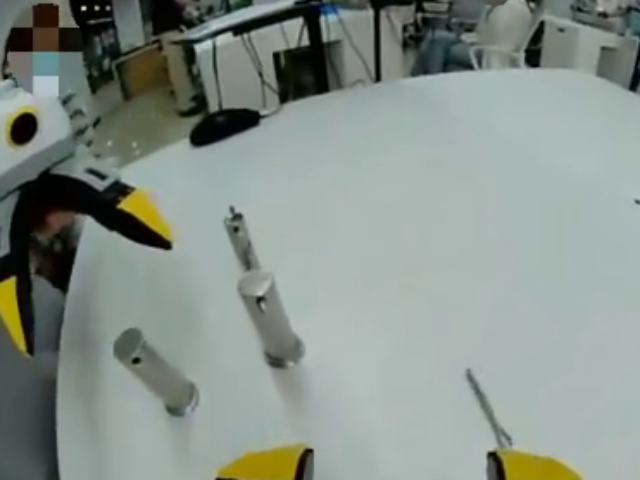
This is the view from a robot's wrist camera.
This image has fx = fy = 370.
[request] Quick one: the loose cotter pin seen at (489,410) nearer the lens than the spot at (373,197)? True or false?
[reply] true
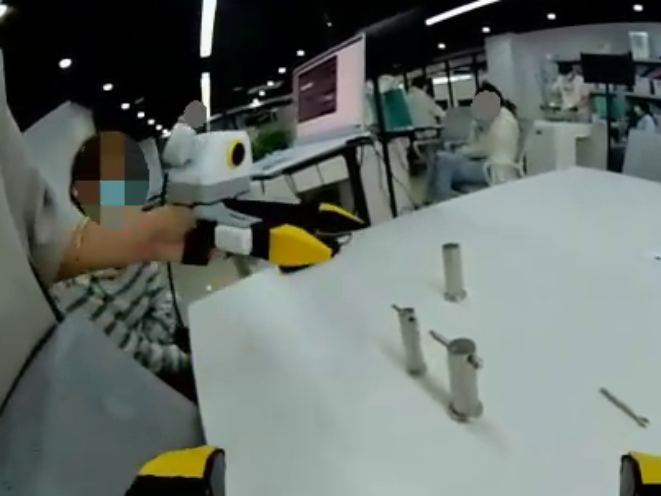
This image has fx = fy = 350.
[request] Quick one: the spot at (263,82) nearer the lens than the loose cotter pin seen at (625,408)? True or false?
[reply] false
